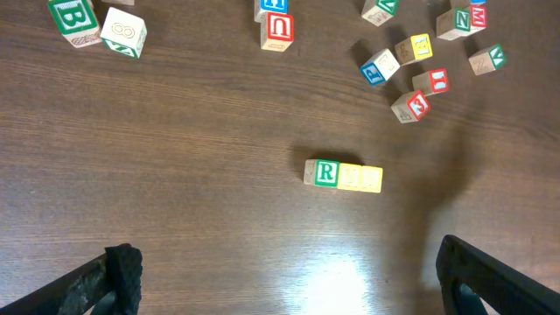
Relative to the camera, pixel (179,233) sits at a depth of 12.0 in.
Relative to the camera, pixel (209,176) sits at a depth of 12.4 in.
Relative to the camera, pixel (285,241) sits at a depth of 13.5 in.
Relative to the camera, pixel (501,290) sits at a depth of 2.6 in.
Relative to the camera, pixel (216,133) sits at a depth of 12.5 in.
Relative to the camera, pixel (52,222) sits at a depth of 10.5 in.
